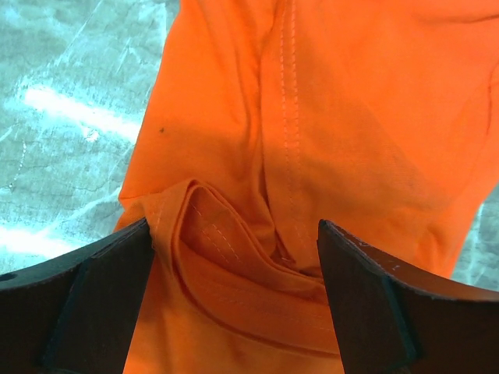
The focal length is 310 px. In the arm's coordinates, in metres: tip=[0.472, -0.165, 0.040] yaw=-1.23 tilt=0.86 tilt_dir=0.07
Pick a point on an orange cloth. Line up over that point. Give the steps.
Orange cloth: at (297, 113)
Spot straight below the gripper: (236, 225)
Gap right in the image ≈ 0.029 m
Gap up in the image ≈ 0.055 m
Image right, in the arm's axes = (cos(yaw), sin(yaw)) = (cos(-1.23), sin(-1.23)) = (0.334, -0.942)
Image up, in the arm's axes = (-sin(yaw), cos(yaw)) = (0.942, 0.334)
Move = gap right * image right + gap up * image up = 0.029 * (0.334, -0.942) + 0.055 * (0.942, 0.334) = (0.061, -0.009) m
New position = tip + move = (0.472, -0.165) + (0.061, -0.009) = (0.533, -0.174) m
Distance to move = sqrt(0.061^2 + (-0.009)^2) = 0.062 m
Lined up already (within 0.02 m)? 0.062 >= 0.02, so no
